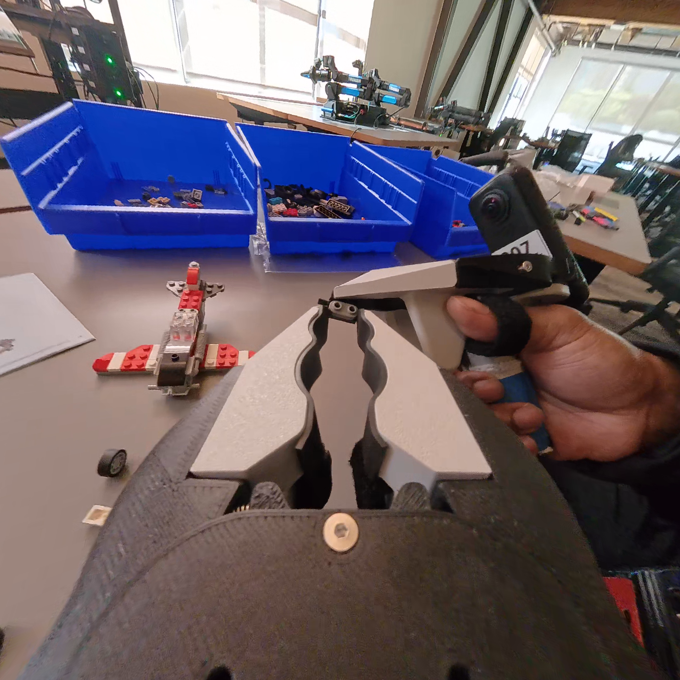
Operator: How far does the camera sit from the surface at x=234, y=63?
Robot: 248.4 cm
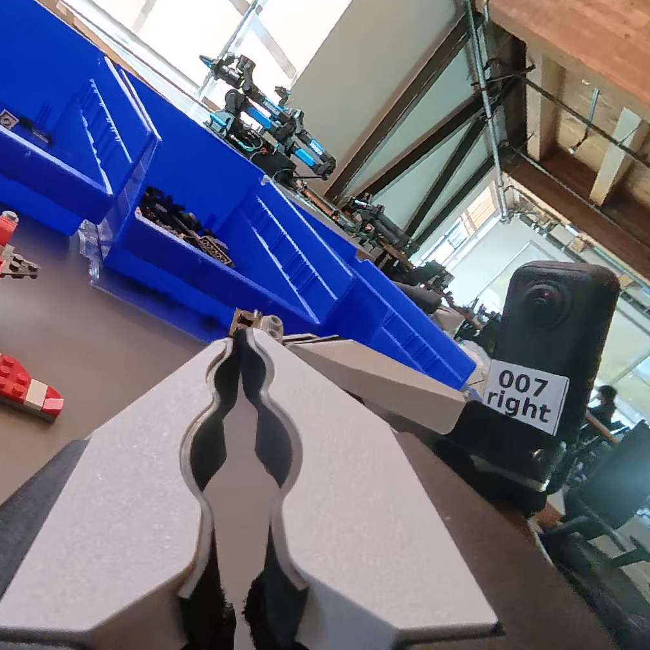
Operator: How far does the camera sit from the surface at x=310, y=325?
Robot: 48.3 cm
